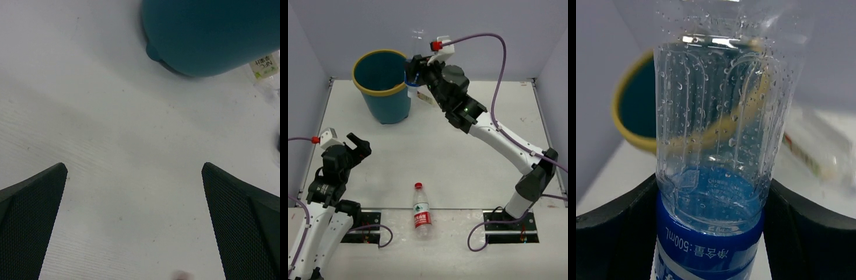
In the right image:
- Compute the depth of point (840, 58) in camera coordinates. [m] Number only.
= 0.469
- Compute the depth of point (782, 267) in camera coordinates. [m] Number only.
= 0.093
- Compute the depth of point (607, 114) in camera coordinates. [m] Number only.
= 0.684
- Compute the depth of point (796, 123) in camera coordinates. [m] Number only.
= 0.485
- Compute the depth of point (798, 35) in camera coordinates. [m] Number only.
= 0.463
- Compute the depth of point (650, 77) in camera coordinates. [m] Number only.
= 0.420
